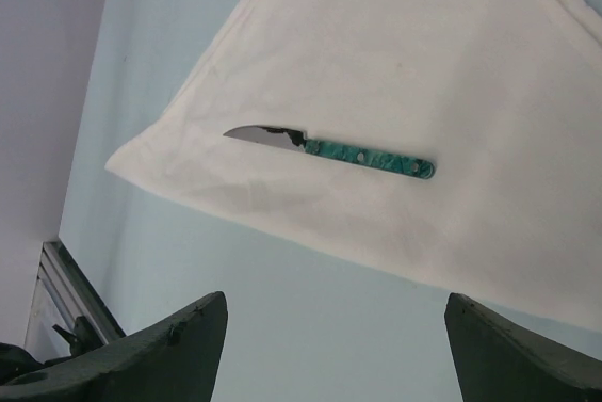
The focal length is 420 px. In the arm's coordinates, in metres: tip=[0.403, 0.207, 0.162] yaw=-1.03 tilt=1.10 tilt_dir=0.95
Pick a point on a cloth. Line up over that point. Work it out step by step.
Cloth: pixel (541, 218)
Spot straight below the gripper: (476, 290)
Gap right in the picture ≈ 0.040 m
Gap up in the picture ≈ 0.043 m
Picture right, in the arm's axes = (cos(yaw), sin(yaw)) = (cos(-1.03), sin(-1.03)) = (0.515, -0.857)
Picture up, in the arm's axes = (-sin(yaw), cos(yaw)) = (0.857, 0.515)
Move = gap right × picture right + gap up × picture up = 0.040 × (0.515, -0.857) + 0.043 × (0.857, 0.515) = (0.057, -0.012) m
New position = tip + move = (0.403, 0.207) + (0.057, -0.012) = (0.460, 0.195) m
Length of the move = √(0.057² + (-0.012)²) = 0.058 m
Lined up before moving (within 0.02 m)? 0.058 ≥ 0.02, so no
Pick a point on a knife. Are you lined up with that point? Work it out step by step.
Knife: pixel (274, 137)
Spot straight below the gripper: (476, 290)
Gap right in the picture ≈ -0.181 m
Gap up in the picture ≈ 0.136 m
Picture right, in the arm's axes = (cos(yaw), sin(yaw)) = (cos(-1.03), sin(-1.03)) = (0.515, -0.857)
Picture up, in the arm's axes = (-sin(yaw), cos(yaw)) = (0.857, 0.515)
Move = gap right × picture right + gap up × picture up = -0.181 × (0.515, -0.857) + 0.136 × (0.857, 0.515) = (0.023, 0.225) m
New position = tip + move = (0.403, 0.207) + (0.023, 0.225) = (0.426, 0.432) m
Length of the move = √(0.023² + 0.225²) = 0.226 m
Lined up (within 0.02 m)? 0.226 ≥ 0.02, so no
